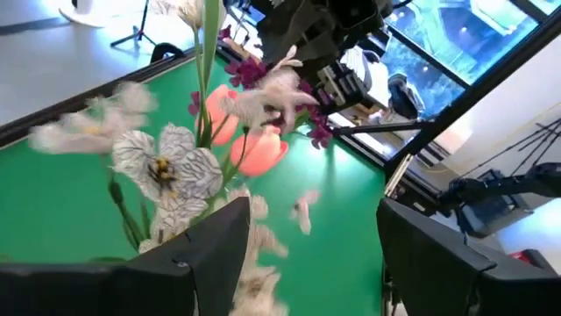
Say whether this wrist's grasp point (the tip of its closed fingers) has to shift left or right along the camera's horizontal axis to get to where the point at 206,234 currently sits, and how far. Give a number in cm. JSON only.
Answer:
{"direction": "left", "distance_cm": 3.0}

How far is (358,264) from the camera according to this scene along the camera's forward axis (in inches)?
25.80

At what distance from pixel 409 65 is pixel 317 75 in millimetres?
3617

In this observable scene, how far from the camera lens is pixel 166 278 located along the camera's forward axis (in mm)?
49

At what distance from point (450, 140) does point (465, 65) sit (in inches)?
36.59

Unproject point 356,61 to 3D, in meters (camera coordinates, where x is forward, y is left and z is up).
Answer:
(1.335, -0.345, 0.468)

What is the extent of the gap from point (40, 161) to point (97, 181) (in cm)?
8.5

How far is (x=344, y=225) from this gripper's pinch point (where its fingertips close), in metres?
0.639

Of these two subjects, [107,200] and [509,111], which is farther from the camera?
[509,111]

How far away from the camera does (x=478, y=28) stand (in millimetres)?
3030

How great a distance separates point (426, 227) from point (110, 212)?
19.59 inches

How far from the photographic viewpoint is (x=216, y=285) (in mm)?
73

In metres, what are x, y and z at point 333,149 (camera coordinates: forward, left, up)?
(0.914, -0.162, 0.037)

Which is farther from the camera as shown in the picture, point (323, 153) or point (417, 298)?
point (323, 153)

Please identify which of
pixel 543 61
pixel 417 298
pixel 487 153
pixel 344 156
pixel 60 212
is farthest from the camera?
pixel 487 153

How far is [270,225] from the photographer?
0.600 meters

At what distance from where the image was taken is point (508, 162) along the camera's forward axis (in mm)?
2987

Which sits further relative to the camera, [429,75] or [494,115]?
[429,75]

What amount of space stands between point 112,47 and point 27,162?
190.7cm

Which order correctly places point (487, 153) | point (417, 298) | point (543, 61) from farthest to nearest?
1. point (487, 153)
2. point (543, 61)
3. point (417, 298)

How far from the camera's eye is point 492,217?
258.0 centimetres

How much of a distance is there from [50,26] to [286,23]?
226.0 cm

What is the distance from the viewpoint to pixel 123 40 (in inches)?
81.54

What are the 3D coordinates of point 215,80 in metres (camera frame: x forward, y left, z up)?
(0.817, 0.196, 0.233)

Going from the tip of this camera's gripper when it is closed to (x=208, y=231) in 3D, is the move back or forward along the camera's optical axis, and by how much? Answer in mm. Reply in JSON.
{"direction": "back", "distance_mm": 35}

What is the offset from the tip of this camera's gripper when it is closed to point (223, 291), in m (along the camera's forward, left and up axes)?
(-0.030, 0.027, -0.018)

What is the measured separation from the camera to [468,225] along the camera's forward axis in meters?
2.730
